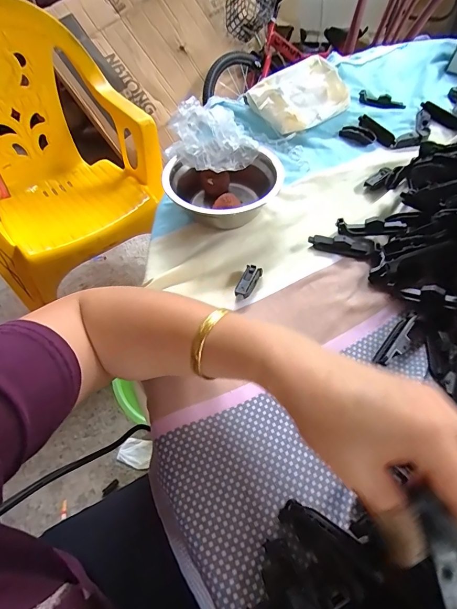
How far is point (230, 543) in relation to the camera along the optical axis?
0.240m

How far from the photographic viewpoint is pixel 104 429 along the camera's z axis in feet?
3.523

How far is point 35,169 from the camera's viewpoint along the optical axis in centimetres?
121.1

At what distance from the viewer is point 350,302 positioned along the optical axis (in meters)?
0.346

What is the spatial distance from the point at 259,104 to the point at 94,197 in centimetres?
84.1

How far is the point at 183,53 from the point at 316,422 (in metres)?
2.159

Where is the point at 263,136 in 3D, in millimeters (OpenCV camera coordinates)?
(52, -246, 510)

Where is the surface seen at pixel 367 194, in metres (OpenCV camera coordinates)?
(0.180, -0.142, 0.452)

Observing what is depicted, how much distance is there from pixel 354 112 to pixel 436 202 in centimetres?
25.9

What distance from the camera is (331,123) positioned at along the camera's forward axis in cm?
53.7

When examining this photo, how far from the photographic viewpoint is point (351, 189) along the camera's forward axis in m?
0.452

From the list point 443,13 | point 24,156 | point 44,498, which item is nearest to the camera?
point 44,498

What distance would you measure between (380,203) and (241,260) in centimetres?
18.8

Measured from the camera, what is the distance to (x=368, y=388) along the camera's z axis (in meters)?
0.176

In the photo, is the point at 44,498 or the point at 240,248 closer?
the point at 240,248

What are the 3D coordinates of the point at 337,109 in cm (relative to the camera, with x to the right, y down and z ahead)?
(16.7, -29.9, 53.4)

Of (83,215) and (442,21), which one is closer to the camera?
(83,215)

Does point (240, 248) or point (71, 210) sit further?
point (71, 210)

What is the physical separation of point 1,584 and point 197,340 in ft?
0.601

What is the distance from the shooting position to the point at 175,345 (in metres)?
0.258

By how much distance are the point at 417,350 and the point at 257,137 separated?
36.9 cm

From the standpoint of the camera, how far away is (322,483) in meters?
0.261

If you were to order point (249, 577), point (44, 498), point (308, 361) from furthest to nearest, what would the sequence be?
point (44, 498) > point (249, 577) > point (308, 361)
